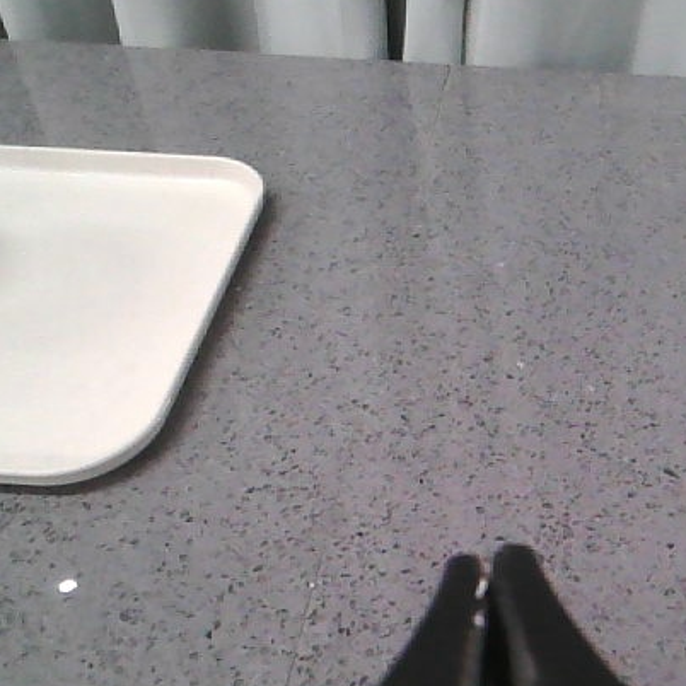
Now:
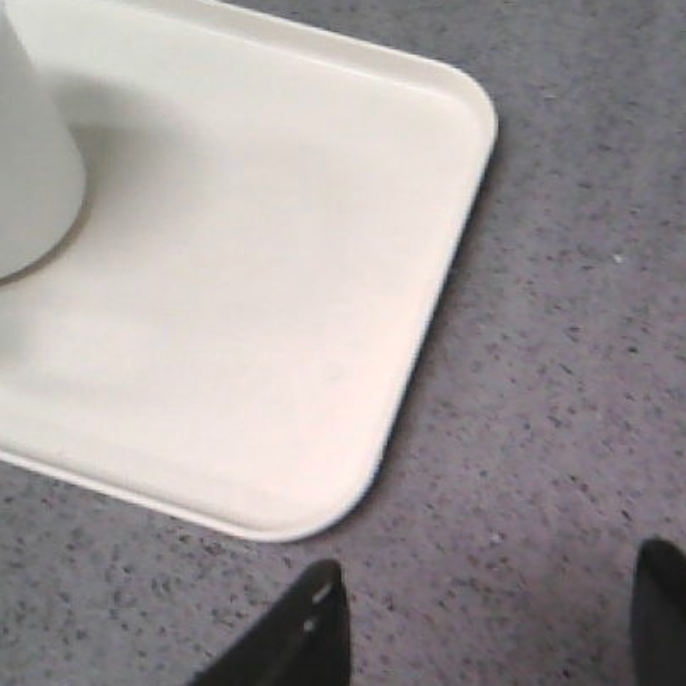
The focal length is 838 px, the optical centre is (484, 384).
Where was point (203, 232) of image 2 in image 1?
[9, 292]
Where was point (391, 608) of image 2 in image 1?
[189, 519]
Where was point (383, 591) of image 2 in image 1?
[180, 509]
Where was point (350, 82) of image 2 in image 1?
[142, 186]
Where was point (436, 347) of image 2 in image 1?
[224, 338]
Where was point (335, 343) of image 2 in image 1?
[130, 346]
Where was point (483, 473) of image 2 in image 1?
[272, 412]
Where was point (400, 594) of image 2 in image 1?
[196, 508]
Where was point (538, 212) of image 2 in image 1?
[309, 243]
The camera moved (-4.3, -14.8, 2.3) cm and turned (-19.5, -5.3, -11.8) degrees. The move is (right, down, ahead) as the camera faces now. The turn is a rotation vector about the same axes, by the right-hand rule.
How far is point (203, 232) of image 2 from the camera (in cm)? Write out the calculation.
In image 1: (9, 292)
Lens distortion: small
Corrected for the turn = (9, 292) rotated by (19.5, 5.3, 11.8) degrees = (118, -106)
Parallax in y = -106 − 232 = -338 px
Pixels from centre = -106 − 384 = -490 px
Depth = (focal length × move down − pixels from centre × move ahead) ÷ parallax = (838 × (-14.8) − (-490) × 2.3) ÷ (-338) = (-12402.4 − (-1127)) ÷ (-338) = -11275.4 ÷ (-338) = 33.4 cm
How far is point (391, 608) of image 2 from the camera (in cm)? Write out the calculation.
In image 1: (189, 519)
Lens distortion: small
Corrected for the turn = (189, 519) rotated by (19.5, 5.3, 11.8) degrees = (278, 178)
Parallax in y = 178 − 608 = -430 px
Pixels from centre = 178 − 384 = -206 px
Depth = (focal length × move down − pixels from centre × move ahead) ÷ parallax = (838 × (-14.8) − (-206) × 2.3) ÷ (-430) = (-12402.4 − (-473.8)) ÷ (-430) = -11928.6 ÷ (-430) = 27.7 cm
